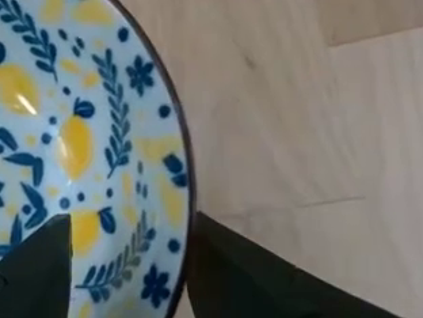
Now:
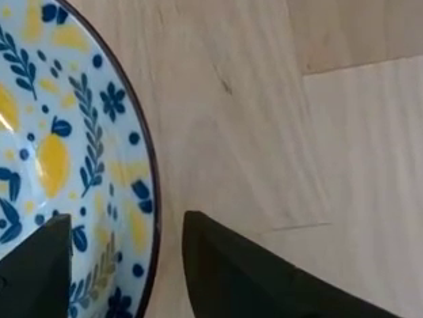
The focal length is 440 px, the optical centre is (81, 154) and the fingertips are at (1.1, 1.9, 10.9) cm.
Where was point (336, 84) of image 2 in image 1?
[364, 54]
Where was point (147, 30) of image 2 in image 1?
[164, 7]
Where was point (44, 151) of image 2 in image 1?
[66, 134]
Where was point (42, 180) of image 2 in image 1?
[66, 163]
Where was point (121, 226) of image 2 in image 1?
[152, 204]
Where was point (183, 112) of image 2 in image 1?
[205, 89]
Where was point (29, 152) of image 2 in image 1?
[51, 136]
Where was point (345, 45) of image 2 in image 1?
[371, 14]
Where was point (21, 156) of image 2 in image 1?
[43, 141]
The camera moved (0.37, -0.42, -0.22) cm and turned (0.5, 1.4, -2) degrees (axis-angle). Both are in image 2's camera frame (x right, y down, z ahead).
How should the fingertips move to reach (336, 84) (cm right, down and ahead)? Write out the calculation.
Match in image 1: (364, 54)
Lens distortion: small
With the camera's turn undone = (364, 54) rotated by (-0.5, -1.4, 2) degrees = (352, 69)
Disparity in x = 352 − 336 = 16 px
Pixels from centre = 352 − 81 = 271 px
Depth = (focal length × move right − pixels from centre × move ahead) / disparity = (440 × 0.37 − 271 × (-0.22)) / 16 = (162.8 − (-59.62)) / 16 = 222.42 / 16 = 13.9 cm
Right of the camera = (x − centre x) × depth / focal length = (336 − 81) × 13.9 / 440 = 8.1 cm
Down from the camera = (y − centre y) × depth / focal length = (84 − 154) × 13.9 / 440 = -2.2 cm
Offset = (right, down, depth) − fingertips = (8.1, -2.2, 13.9) − (1.1, 1.9, 10.9) = (7.0, -4.1, 3.0) cm
Would the fingertips close on that exact spot? no
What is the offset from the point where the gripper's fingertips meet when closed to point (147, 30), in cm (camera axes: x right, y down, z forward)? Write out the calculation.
Match in image 1: (164, 7)
Lens distortion: small
With the camera's turn undone = (164, 7) rotated by (-0.5, -1.4, 2) degrees = (158, 15)
Disparity in y = 15 − 30 = -15 px
Pixels from centre = 15 − 154 = -139 px
Depth = (focal length × move down − pixels from centre × move ahead) / disparity = (440 × (-0.42) − (-139) × (-0.22)) / (-15) = (-184.8 − 30.58) / (-15) = -215.38 / (-15) = 14.4 cm
Right of the camera = (x − centre x) × depth / focal length = (147 − 81) × 14.4 / 440 = 2.2 cm
Down from the camera = (y − centre y) × depth / focal length = (30 − 154) × 14.4 / 440 = -4.1 cm
Offset = (right, down, depth) − fingertips = (2.2, -4.1, 14.4) − (1.1, 1.9, 10.9) = (1.1, -6.0, 3.5) cm
Would the fingertips close on that exact spot? no
